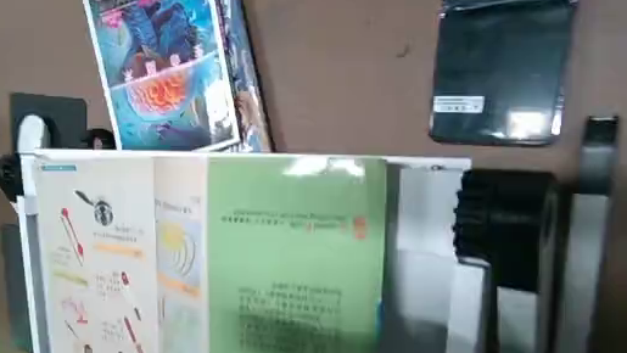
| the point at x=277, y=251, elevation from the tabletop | 15.2 centimetres. |
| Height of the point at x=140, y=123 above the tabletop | 3.3 centimetres. |
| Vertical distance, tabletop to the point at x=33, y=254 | 12.4 centimetres. |
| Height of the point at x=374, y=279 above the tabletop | 14.0 centimetres. |
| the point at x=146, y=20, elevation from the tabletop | 2.8 centimetres. |
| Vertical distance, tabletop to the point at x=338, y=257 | 14.5 centimetres. |
